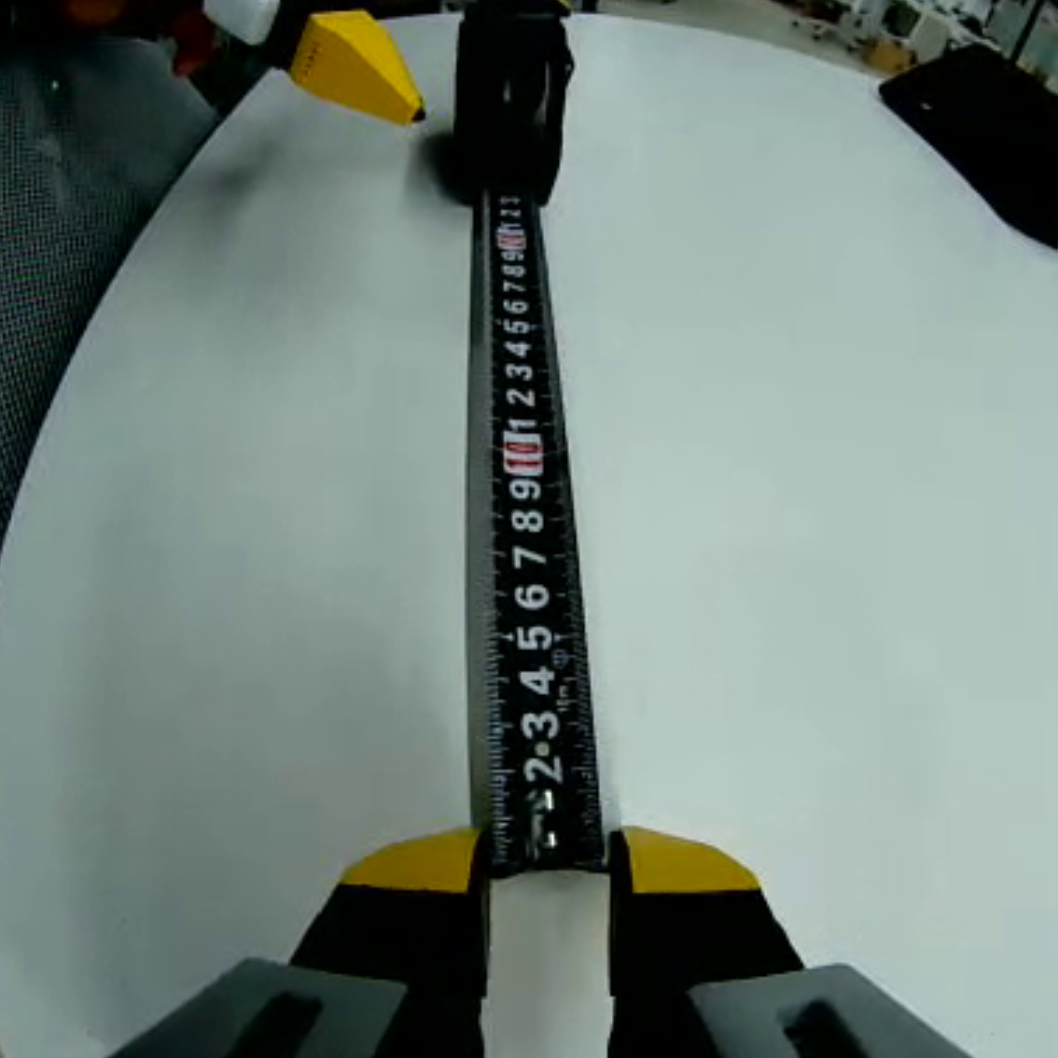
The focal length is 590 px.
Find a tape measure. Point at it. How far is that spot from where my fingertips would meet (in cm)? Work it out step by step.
Where the fingertips would meet: at (567, 806), depth ~ 12.5 cm
Tape measure: at (547, 821), depth ~ 10.8 cm
Ahead = object depth - fingertip depth = 10.8 - 12.5 = -1.7 cm
Right of the fingertips ~ -0.5 cm
Down from the fingertips ~ -0.5 cm
Total distance = sqrt(ahead**2 + right**2 + down**2) = sqrt((-1.7)**2 + (-0.5)**2 + (-0.5)**2) = 1.8 cm
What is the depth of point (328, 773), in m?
0.13
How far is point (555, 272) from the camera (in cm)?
20.2
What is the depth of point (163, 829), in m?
0.12
